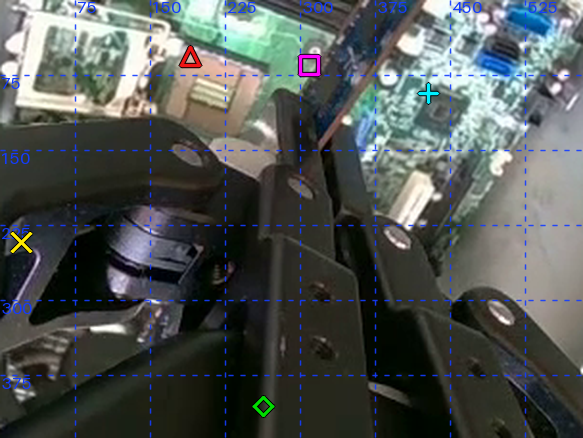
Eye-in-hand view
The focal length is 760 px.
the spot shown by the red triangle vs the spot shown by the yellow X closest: The spot shown by the yellow X.
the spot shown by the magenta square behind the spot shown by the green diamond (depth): 284 millimetres.
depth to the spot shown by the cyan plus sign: 369 millimetres.
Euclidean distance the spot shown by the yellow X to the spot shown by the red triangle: 270 millimetres.
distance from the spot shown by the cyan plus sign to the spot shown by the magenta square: 60 millimetres.
